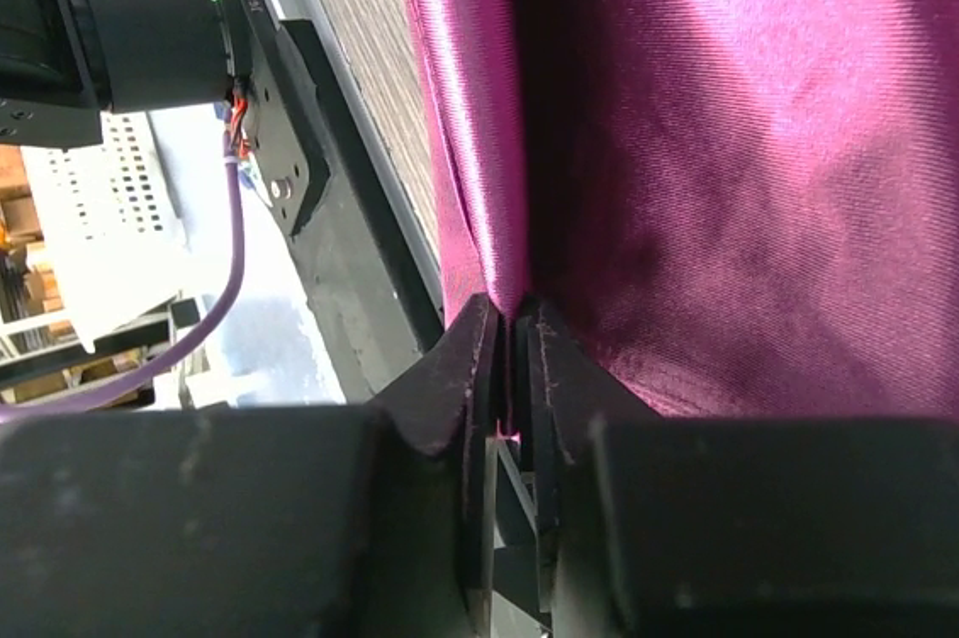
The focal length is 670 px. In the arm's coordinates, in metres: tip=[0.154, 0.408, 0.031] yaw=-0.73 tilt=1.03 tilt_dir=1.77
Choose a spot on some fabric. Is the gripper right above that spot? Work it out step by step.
Fabric: at (788, 85)
Spot straight below the gripper: (577, 290)
Error right in the picture ≈ 0.050 m
Error up in the picture ≈ 0.053 m
Picture right, in the arm's axes = (cos(yaw), sin(yaw)) = (cos(-0.73), sin(-0.73)) = (0.745, -0.667)
Picture up, in the arm's axes = (-sin(yaw), cos(yaw)) = (0.667, 0.745)
Move = error right · picture right + error up · picture up = 0.050 · (0.745, -0.667) + 0.053 · (0.667, 0.745) = (0.073, 0.006) m
Goal = tip + move = (0.154, 0.408) + (0.073, 0.006) = (0.227, 0.414) m
Length of the move = √(0.073² + 0.006²) = 0.073 m
Lined up (within 0.02 m)? 0.073 ≥ 0.02, so no
